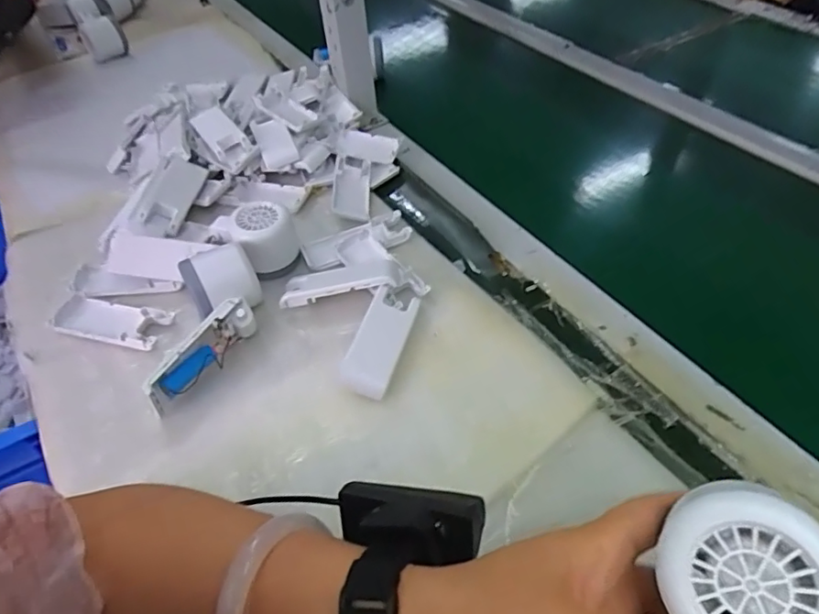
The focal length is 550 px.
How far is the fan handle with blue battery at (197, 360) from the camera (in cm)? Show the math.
Endpoints: (152, 403), (250, 307)
True span ≈ 10.8 cm
Span in pixels = √((250 - 152)² + (403 - 307)²) = 137 px
Depth = focal length · true span / span in pixels = 550 · 10.8 / 137 = 43.4 cm
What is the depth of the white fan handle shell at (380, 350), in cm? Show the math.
Endpoints: (394, 294), (355, 392)
True span ≈ 8.3 cm
Span in pixels = √((394 - 355)² + (392 - 294)²) = 105 px
Depth = focal length · true span / span in pixels = 550 · 8.3 / 105 = 43.5 cm
